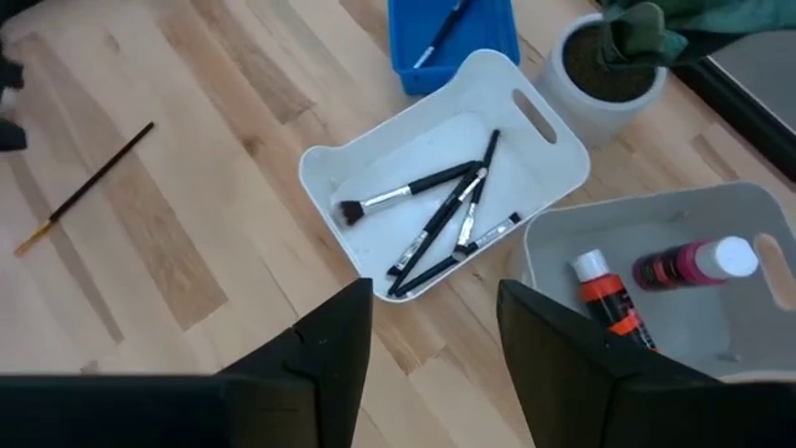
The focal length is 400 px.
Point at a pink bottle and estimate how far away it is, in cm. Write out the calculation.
Location: (684, 264)
Endpoints: (633, 274), (754, 255)
Apparent size = √((754 − 633)² + (274 − 255)²) = 122 px
Physical size ≈ 9.4 cm
Distance = focal length × physical size ÷ apparent size = 400 × 9.4 ÷ 122 = 30.8 cm
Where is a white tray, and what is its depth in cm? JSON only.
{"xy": [566, 154], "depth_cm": 32.6}
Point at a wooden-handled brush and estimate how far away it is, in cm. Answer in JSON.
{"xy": [83, 188], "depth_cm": 38.3}
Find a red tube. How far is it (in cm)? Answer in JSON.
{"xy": [610, 305], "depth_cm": 32.4}
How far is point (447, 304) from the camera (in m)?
0.357
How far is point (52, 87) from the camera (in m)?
0.415
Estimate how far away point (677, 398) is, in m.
0.047
